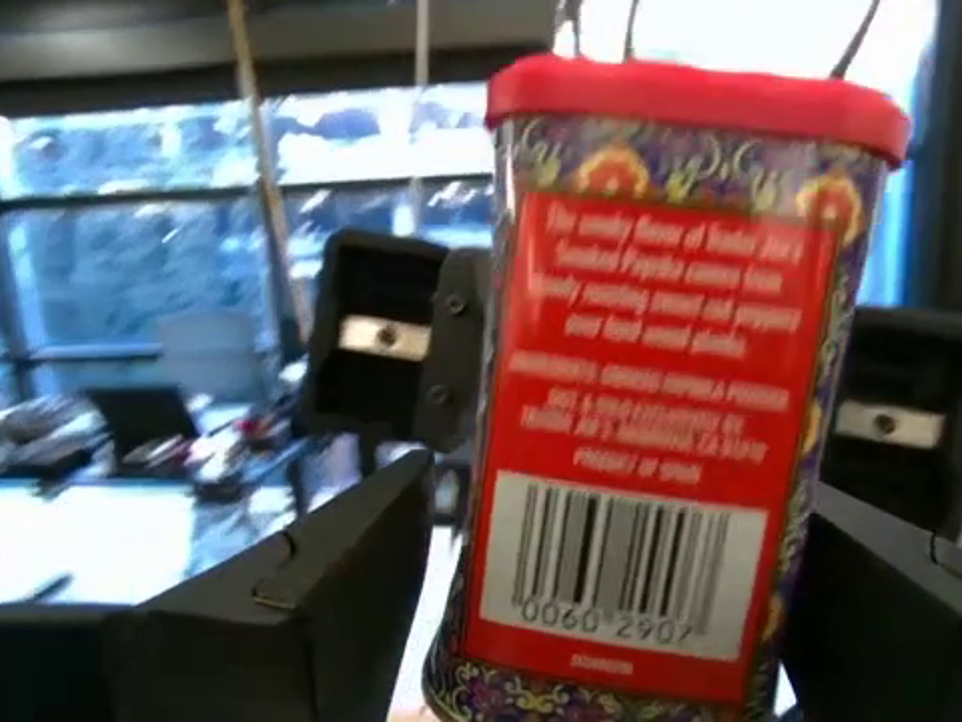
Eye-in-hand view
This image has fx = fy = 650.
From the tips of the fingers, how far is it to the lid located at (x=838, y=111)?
around 67 millimetres

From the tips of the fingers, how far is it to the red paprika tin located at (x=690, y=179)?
around 57 millimetres

